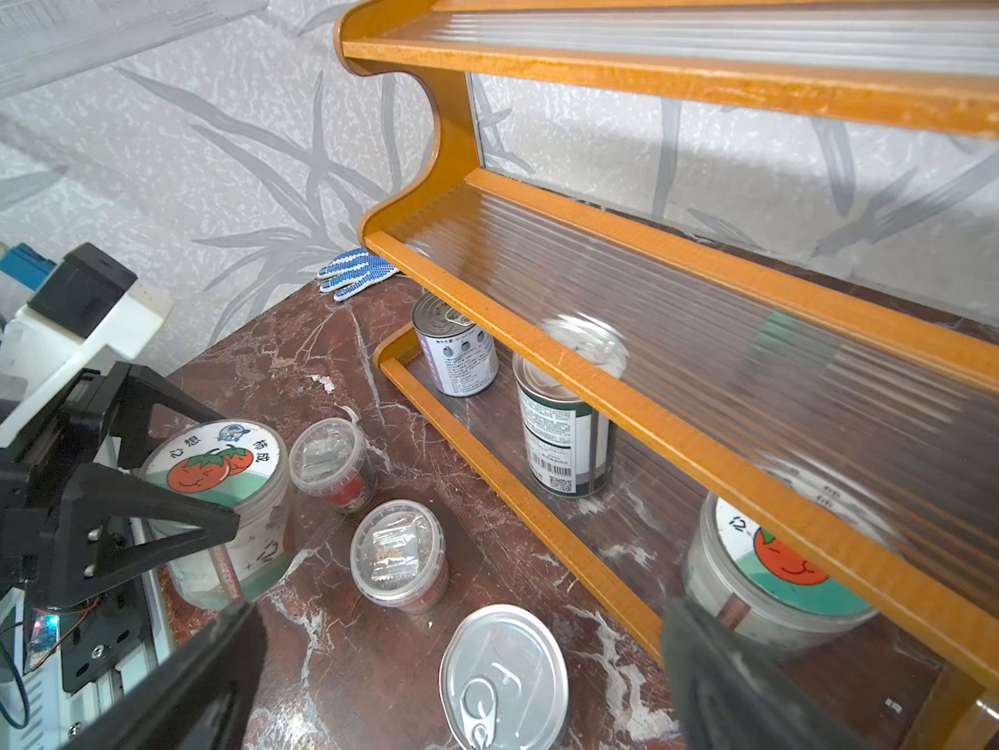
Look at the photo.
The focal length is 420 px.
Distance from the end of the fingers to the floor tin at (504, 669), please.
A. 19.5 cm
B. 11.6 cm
A
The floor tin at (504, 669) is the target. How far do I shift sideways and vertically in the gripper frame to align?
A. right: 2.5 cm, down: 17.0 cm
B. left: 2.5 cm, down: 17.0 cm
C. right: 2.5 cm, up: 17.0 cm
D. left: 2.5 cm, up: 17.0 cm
A
